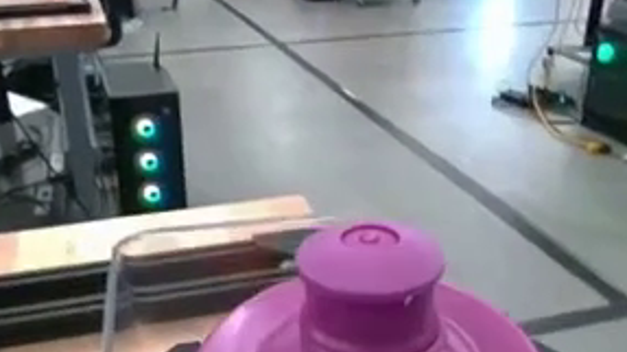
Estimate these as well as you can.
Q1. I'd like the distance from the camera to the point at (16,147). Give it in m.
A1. approx. 2.69 m

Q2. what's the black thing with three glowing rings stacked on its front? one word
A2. Computer

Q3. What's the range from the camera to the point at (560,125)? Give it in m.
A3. approx. 3.44 m

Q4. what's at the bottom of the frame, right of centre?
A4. It's a shiny purple-pink rounded object with a knob-like top.

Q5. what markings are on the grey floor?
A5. Dark straight lines run across it and meet at corners.

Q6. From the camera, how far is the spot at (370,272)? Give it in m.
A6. approx. 0.08 m

